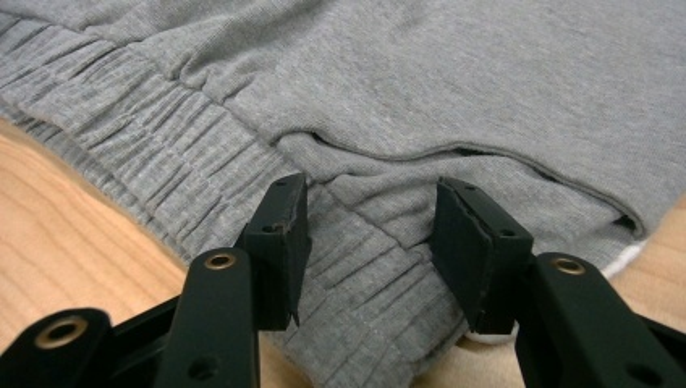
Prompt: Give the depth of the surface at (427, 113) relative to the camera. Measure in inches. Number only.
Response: 5.1

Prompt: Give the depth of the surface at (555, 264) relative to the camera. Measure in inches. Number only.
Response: 2.6

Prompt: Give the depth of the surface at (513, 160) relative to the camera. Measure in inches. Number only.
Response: 4.4

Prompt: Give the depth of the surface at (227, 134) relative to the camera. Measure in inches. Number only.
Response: 4.8

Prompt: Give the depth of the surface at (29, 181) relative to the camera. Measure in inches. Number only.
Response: 5.0

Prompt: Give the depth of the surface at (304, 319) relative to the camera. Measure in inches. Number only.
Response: 3.4

